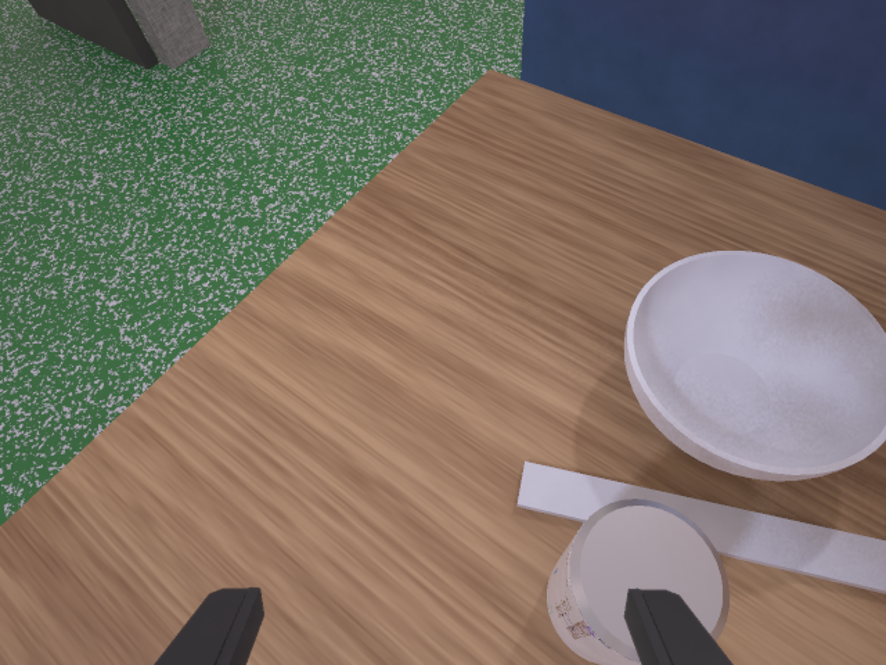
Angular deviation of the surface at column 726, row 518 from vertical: 90°
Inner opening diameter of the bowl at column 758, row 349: 15.2 cm
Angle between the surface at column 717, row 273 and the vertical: 14°
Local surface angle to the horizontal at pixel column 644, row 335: 54°
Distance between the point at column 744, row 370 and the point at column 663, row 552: 22.3 cm
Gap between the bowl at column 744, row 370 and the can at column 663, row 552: 6.1 cm
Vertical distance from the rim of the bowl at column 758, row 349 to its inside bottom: 6.4 cm
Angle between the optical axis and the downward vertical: 32°
